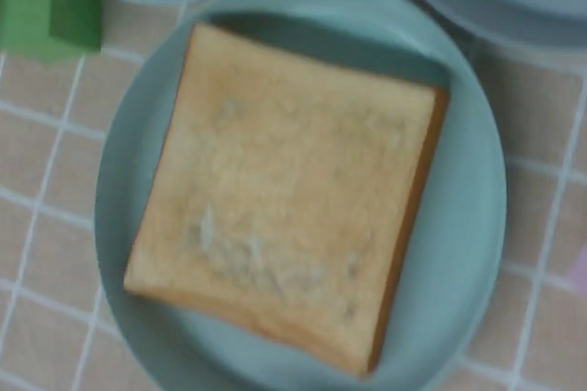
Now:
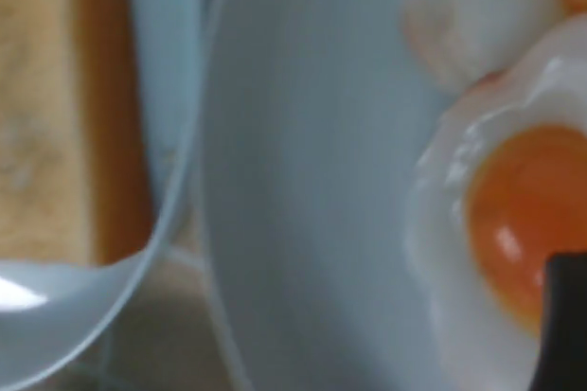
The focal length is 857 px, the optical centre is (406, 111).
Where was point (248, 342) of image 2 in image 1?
out of view
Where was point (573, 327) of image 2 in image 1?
on the gripper
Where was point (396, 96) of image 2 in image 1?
out of view
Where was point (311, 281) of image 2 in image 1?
out of view
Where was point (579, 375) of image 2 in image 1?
on the gripper
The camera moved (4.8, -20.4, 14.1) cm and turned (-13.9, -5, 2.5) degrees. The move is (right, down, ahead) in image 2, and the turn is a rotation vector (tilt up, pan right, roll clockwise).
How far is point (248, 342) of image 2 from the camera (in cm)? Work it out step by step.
Same point in image 1: out of view, so can't triangulate
Estimated depth: about 17.5 cm
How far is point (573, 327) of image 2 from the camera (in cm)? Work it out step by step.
Same point in image 1: it moves with the camera, so can't triangulate
Estimated depth: about 9.5 cm
